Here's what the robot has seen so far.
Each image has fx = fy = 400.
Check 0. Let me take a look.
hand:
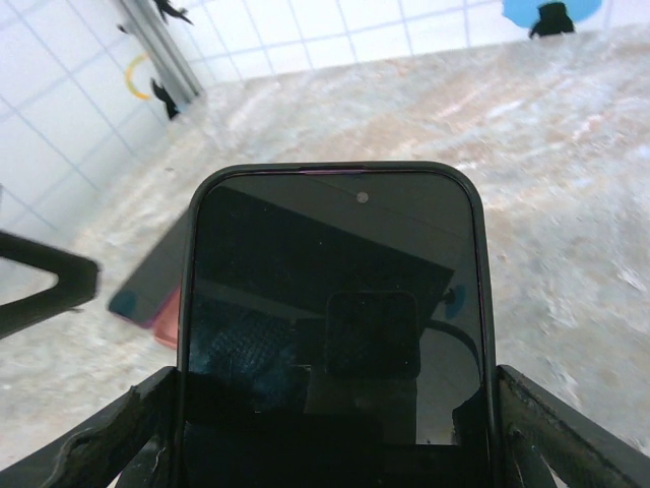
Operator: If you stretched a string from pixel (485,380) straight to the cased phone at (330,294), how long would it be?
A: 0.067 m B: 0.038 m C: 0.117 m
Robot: B
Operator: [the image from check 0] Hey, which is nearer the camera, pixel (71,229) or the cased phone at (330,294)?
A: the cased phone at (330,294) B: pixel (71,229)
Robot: A
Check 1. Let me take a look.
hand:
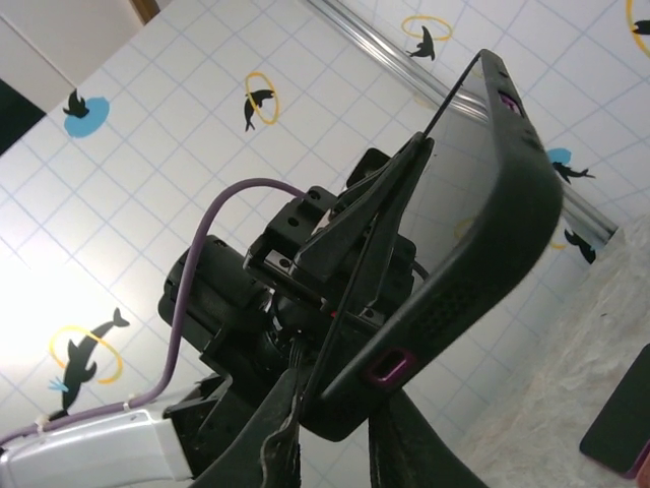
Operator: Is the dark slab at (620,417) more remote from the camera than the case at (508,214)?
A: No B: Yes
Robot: B
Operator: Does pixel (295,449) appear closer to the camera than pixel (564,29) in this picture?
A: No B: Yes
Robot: B
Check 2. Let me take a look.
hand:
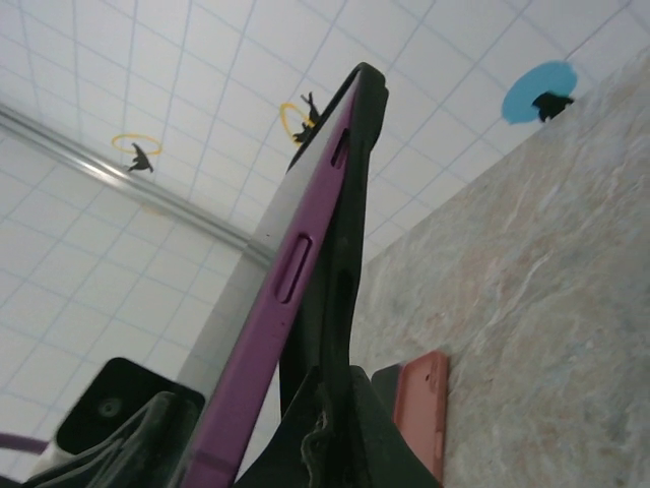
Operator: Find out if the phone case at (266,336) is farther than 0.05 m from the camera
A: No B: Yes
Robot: B
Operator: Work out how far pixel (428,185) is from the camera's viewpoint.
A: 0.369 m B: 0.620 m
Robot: B
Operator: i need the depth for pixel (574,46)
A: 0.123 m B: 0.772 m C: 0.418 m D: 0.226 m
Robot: C
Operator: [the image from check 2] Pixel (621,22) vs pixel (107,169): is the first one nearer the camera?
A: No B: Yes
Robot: B
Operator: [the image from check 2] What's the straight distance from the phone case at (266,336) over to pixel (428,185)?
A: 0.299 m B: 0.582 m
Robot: B
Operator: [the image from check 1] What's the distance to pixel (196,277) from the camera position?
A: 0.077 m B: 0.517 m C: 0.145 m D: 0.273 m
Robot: D
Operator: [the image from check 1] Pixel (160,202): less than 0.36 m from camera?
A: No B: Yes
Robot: A
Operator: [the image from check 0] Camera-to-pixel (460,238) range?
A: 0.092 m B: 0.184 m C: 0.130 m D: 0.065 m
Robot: A
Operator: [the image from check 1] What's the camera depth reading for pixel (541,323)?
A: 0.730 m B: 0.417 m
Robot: A
